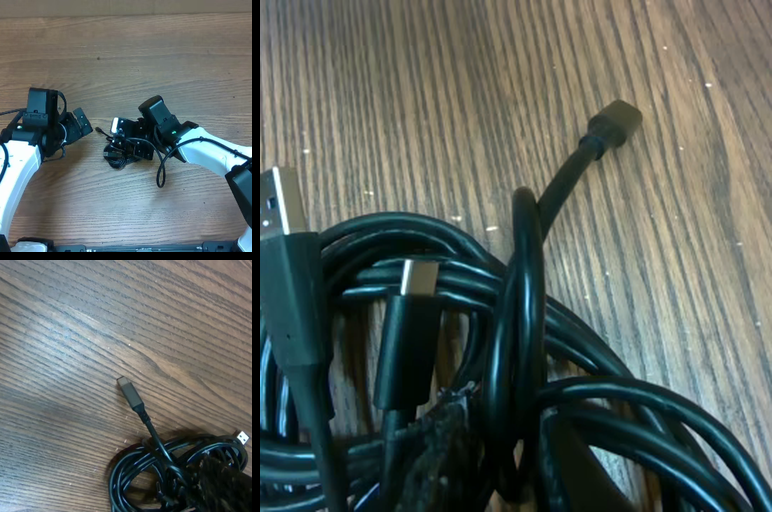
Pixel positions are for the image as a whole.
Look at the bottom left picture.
Prompt: Q: how far are the fingertips from the plug seen at x=127, y=391, in mm? No need to be exact.
Response: 112 millimeters

